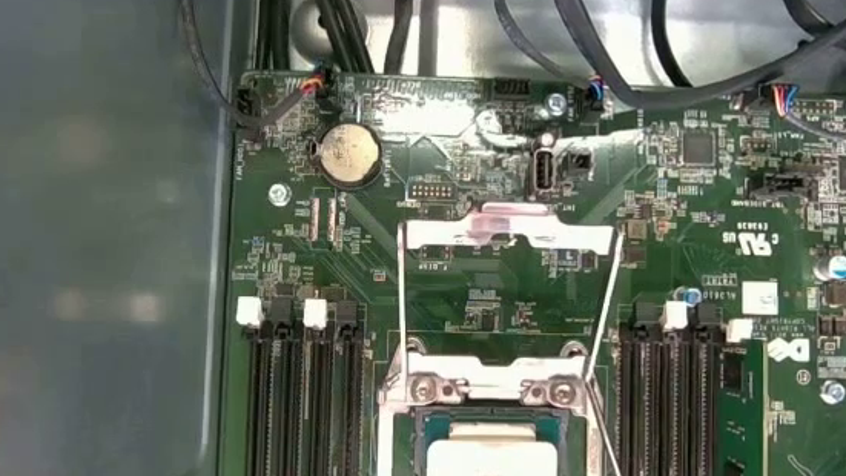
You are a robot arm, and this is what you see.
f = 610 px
Q: Can you tell how far the cpu is from the camera? Measure in cm.
A: I'd estimate 19.8 cm.
Q: Would the round coin battery make it through a 4 cm-wide passage?
A: yes
